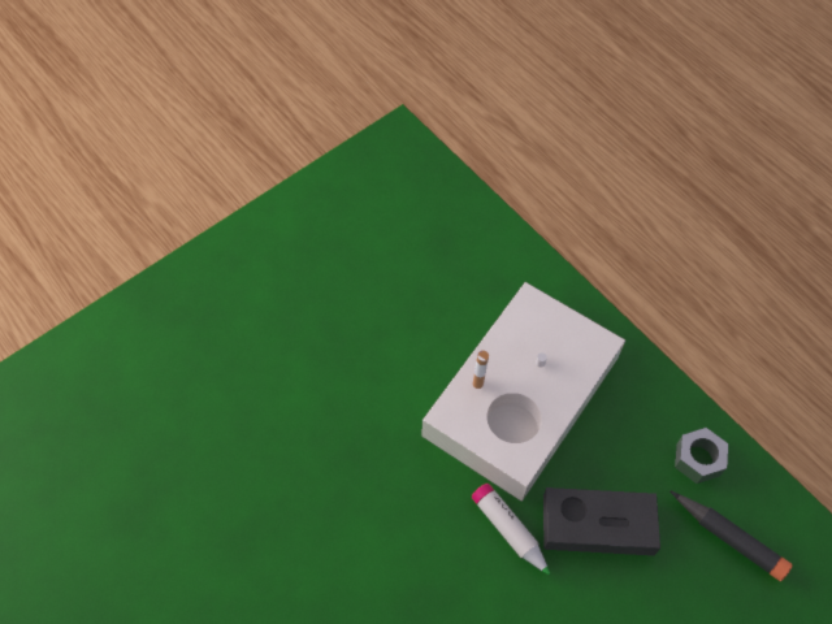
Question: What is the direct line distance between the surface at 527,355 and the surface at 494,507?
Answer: 0.137 m.

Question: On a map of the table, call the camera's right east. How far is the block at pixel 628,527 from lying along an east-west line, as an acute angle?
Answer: 2°.

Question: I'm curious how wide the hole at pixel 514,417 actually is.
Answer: 0.046 m.

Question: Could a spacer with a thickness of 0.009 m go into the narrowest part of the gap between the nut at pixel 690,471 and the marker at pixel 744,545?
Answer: Yes.

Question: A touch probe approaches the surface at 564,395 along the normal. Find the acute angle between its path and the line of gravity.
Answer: 0°.

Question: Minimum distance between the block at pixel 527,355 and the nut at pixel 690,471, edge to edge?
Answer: 0.083 m.

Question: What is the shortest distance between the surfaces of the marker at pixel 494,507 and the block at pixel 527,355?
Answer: 0.007 m.

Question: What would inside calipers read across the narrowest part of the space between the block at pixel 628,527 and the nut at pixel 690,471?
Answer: 0.039 m.

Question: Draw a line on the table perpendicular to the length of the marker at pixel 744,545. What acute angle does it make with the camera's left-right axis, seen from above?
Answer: 55°.

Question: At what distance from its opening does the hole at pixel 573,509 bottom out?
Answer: 0.006 m.

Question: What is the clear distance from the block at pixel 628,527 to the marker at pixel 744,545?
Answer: 0.016 m.

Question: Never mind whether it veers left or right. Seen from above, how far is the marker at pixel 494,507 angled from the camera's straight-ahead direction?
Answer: 40°.

